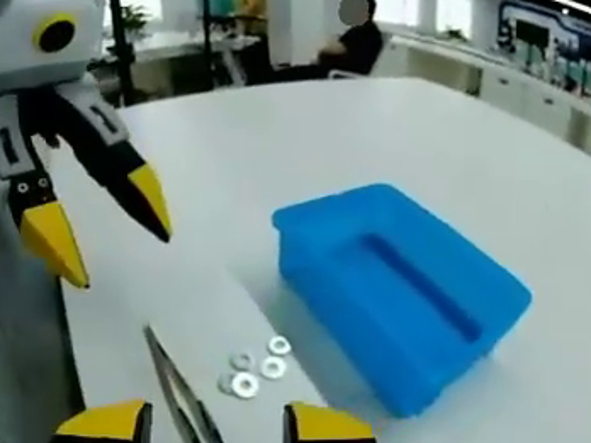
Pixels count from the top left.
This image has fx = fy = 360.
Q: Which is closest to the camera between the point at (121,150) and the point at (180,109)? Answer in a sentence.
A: The point at (121,150) is closest.
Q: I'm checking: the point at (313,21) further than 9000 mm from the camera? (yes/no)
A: no
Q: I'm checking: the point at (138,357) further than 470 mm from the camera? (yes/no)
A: no
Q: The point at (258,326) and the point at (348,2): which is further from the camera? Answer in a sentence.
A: I think the point at (348,2).
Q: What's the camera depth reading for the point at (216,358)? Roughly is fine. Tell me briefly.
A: Looks like 214 mm.
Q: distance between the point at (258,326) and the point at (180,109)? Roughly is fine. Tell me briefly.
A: About 539 mm.
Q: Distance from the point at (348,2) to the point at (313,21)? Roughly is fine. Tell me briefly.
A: Roughly 1795 mm.
